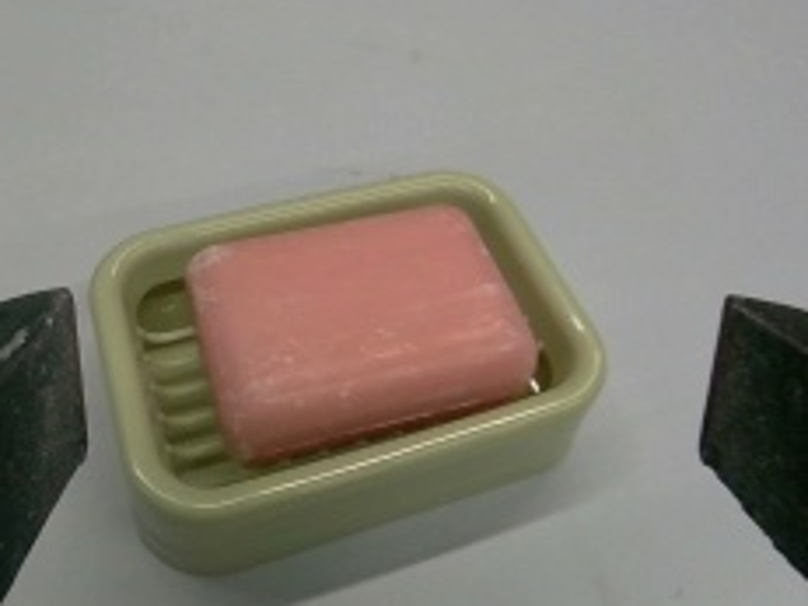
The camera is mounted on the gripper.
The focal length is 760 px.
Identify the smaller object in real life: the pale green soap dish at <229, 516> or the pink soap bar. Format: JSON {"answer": "pink soap bar"}
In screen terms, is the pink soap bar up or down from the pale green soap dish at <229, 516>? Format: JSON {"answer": "up"}
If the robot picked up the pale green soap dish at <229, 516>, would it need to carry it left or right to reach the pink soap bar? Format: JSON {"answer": "right"}
